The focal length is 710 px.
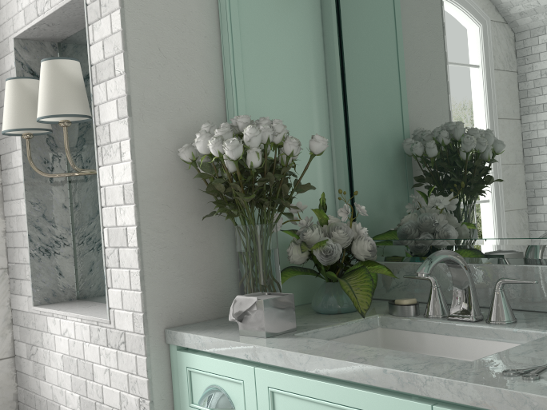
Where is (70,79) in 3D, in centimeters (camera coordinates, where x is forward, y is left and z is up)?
(243, 68, 42)

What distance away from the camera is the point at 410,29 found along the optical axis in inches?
90.9

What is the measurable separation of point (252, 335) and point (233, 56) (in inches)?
37.2

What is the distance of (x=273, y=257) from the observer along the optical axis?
7.03ft

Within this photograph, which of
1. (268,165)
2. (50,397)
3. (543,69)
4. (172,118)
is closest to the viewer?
(543,69)

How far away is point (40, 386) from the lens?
115 inches

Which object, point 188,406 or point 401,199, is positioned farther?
point 401,199

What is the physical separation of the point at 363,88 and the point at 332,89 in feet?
0.49

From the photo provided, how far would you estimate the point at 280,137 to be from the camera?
6.87ft

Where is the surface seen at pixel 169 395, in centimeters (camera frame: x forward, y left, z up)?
(223, 32, -59)

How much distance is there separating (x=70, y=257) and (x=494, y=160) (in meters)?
1.81

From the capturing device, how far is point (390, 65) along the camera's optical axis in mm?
2388

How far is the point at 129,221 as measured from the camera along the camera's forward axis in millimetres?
2220

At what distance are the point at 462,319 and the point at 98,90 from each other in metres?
1.35

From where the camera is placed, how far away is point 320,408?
169 centimetres

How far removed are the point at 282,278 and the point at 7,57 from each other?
158cm

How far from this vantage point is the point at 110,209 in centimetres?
232

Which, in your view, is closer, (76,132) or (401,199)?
(401,199)

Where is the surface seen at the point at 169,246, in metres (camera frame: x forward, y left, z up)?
(2.26, 0.33, -0.13)

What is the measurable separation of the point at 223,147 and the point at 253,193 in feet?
0.52

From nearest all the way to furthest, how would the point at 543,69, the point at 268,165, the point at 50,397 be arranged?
the point at 543,69
the point at 268,165
the point at 50,397

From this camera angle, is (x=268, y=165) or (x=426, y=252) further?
(x=426, y=252)

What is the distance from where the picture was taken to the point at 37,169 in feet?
9.09
